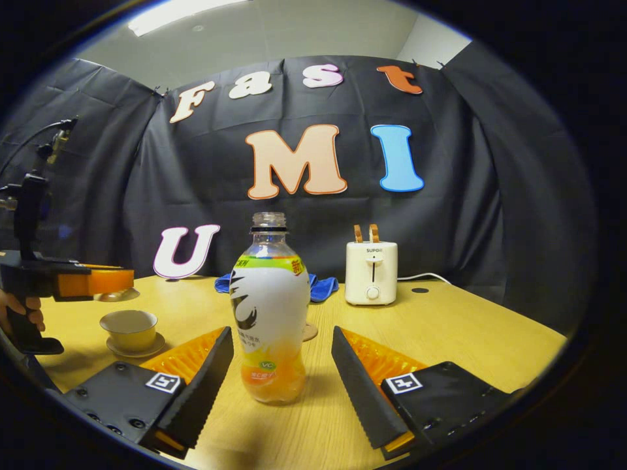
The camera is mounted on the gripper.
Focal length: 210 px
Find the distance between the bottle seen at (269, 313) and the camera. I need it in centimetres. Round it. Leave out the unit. 14
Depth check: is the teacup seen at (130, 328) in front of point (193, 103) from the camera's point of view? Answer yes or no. Yes.
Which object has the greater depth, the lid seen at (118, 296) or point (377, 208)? point (377, 208)
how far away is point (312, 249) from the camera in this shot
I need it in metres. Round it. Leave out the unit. 0.81
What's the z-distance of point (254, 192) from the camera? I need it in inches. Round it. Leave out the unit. 31
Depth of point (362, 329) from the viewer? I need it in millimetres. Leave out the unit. 367
